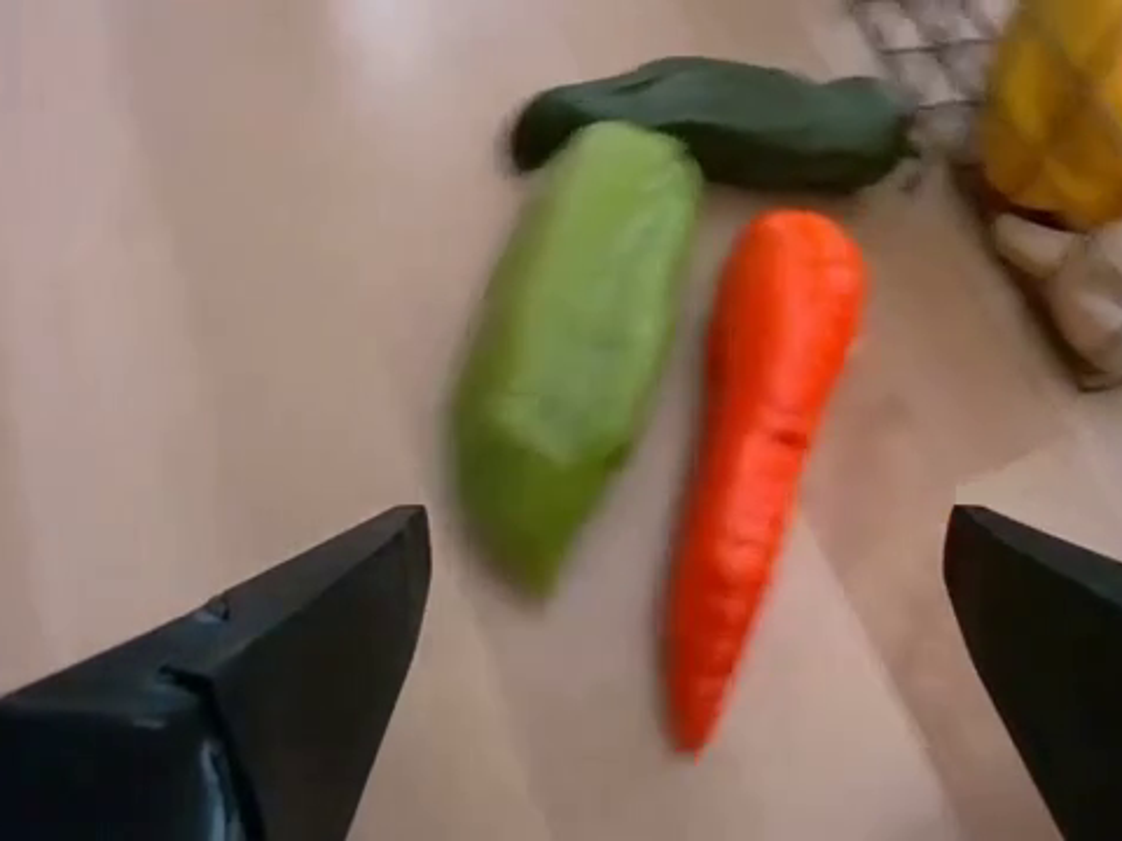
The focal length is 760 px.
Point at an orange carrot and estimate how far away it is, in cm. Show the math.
Pixel: (763, 445)
Opposite edges: (678, 751), (813, 212)
Apparent size = √((813 - 678)² + (751 - 212)²) = 556 px
Real size ≈ 14.8 cm
Depth = focal length × real size / apparent size = 760 × 14.8 / 556 = 20.2 cm
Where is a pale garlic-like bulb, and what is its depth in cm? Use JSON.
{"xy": [1106, 288], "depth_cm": 23.1}
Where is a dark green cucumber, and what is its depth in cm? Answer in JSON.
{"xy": [718, 117], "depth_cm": 22.8}
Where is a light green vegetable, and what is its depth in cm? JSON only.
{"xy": [569, 339], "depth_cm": 17.5}
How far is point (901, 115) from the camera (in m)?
0.240
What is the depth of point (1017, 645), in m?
0.092
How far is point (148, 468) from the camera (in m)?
0.195
